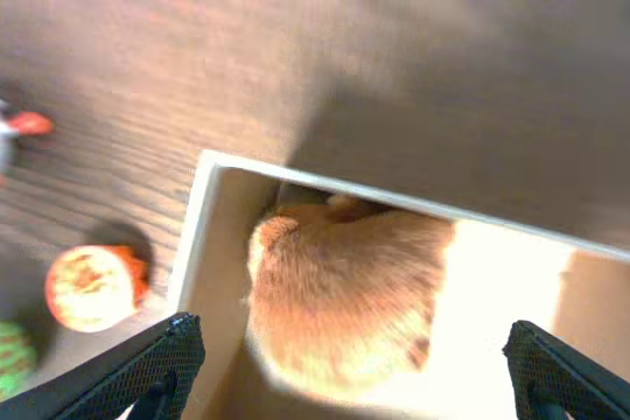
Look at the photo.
the orange ball at (92, 286) offset left or right of the gripper - left: 15.5 cm
remaining end effector advance to the orange ball at (92, 286) - 11.2 cm
